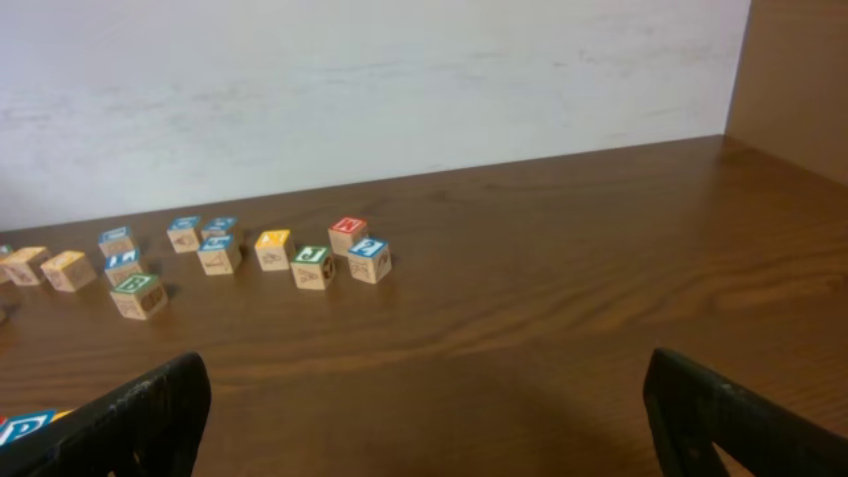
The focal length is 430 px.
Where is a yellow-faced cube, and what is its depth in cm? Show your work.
Pixel: (69, 270)
Edge pixels: (59, 255), (78, 288)
Size in the image = sqrt((78 - 59)^2 + (288 - 255)^2) = 38 px
Physical size: about 4.1 cm
Depth = focal length * physical size / size in the image = 430 * 4.1 / 38 = 46.4 cm
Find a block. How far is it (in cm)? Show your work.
Pixel: (139, 296)
Edge pixels: (118, 309), (161, 285)
Size in the image = sqrt((161 - 118)^2 + (309 - 285)^2) = 49 px
Physical size: about 4.3 cm
Depth = focal length * physical size / size in the image = 430 * 4.3 / 49 = 37.7 cm
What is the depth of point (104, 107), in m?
0.53
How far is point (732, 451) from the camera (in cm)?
6.9
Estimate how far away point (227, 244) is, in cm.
44.1
